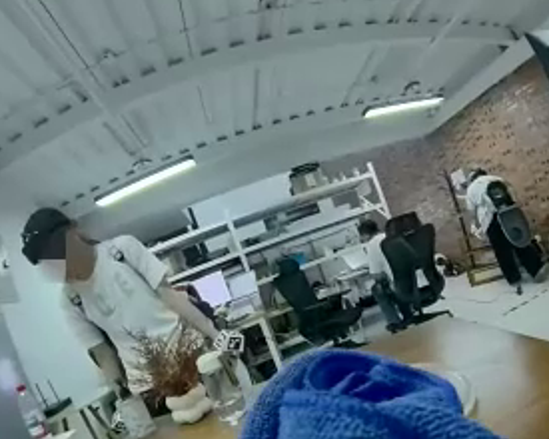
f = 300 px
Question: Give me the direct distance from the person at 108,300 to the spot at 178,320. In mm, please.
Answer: Around 261 millimeters, point to point.

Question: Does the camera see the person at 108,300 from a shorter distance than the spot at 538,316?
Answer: Yes

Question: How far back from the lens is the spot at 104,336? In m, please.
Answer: 0.990 meters, roughly.

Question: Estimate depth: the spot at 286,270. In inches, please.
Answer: Roughly 115.0 inches.

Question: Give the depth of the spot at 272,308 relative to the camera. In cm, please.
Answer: 350.1 centimeters from the camera.

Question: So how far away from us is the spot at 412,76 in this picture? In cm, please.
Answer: Estimated at 391.7 centimeters.

